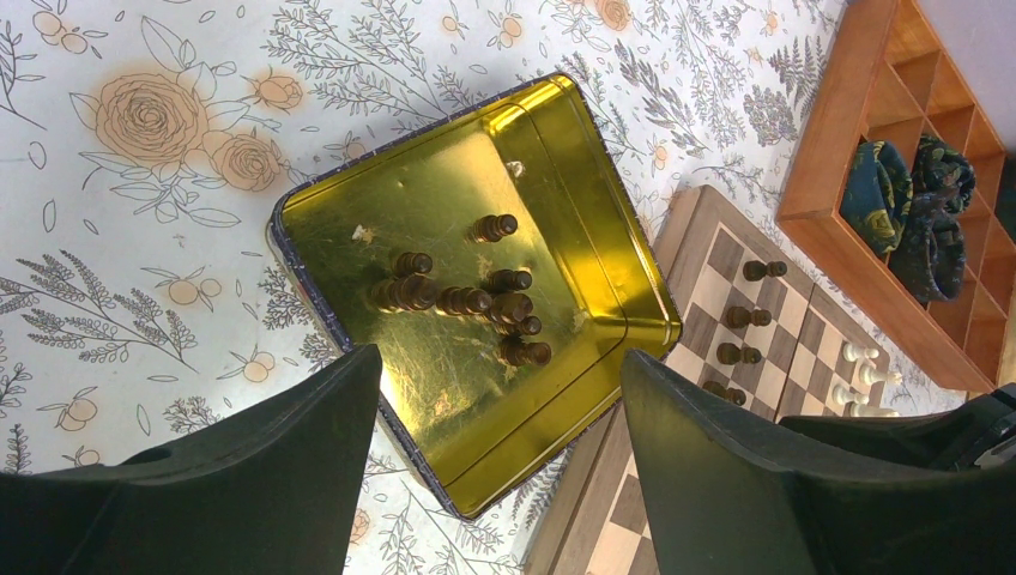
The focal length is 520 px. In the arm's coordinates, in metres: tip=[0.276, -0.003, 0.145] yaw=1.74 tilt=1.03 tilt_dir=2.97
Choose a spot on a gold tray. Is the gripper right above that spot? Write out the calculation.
Gold tray: at (484, 418)
Going straight down, the gripper lands at: (379, 344)
Gap right in the picture ≈ 0.060 m
Gap up in the picture ≈ -0.043 m
Picture right, in the arm's axes = (cos(yaw), sin(yaw)) = (cos(1.74), sin(1.74)) = (-0.168, 0.986)
Picture up, in the arm's axes = (-sin(yaw), cos(yaw)) = (-0.986, -0.168)
Move = gap right · picture right + gap up · picture up = 0.060 · (-0.168, 0.986) + (-0.043) · (-0.986, -0.168) = (0.032, 0.066) m
Target = tip + move = (0.276, -0.003) + (0.032, 0.066) = (0.308, 0.063) m
Length of the move = √(0.032² + 0.066²) = 0.073 m
Lined up (within 0.02 m)? 0.073 ≥ 0.02, so no
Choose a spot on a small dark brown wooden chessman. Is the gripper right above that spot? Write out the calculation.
Small dark brown wooden chessman: at (756, 268)
Going straight down, the gripper lands at: (379, 344)
Gap right in the picture ≈ 0.265 m
Gap up in the picture ≈ 0.051 m
Picture right, in the arm's axes = (cos(yaw), sin(yaw)) = (cos(1.74), sin(1.74)) = (-0.168, 0.986)
Picture up, in the arm's axes = (-sin(yaw), cos(yaw)) = (-0.986, -0.168)
Move = gap right · picture right + gap up · picture up = 0.265 · (-0.168, 0.986) + 0.051 · (-0.986, -0.168) = (-0.095, 0.253) m
Target = tip + move = (0.276, -0.003) + (-0.095, 0.253) = (0.181, 0.250) m
Length of the move = √((-0.095)² + 0.253²) = 0.270 m
Lined up (within 0.02 m)? 0.270 ≥ 0.02, so no
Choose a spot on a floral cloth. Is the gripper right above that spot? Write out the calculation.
Floral cloth: at (880, 186)
Going straight down, the gripper lands at: (379, 344)
Gap right in the picture ≈ 0.387 m
Gap up in the picture ≈ 0.123 m
Picture right, in the arm's axes = (cos(yaw), sin(yaw)) = (cos(1.74), sin(1.74)) = (-0.168, 0.986)
Picture up, in the arm's axes = (-sin(yaw), cos(yaw)) = (-0.986, -0.168)
Move = gap right · picture right + gap up · picture up = 0.387 · (-0.168, 0.986) + 0.123 · (-0.986, -0.168) = (-0.186, 0.361) m
Target = tip + move = (0.276, -0.003) + (-0.186, 0.361) = (0.090, 0.358) m
Length of the move = √((-0.186)² + 0.361²) = 0.406 m
Lined up (within 0.02 m)? 0.406 ≥ 0.02, so no
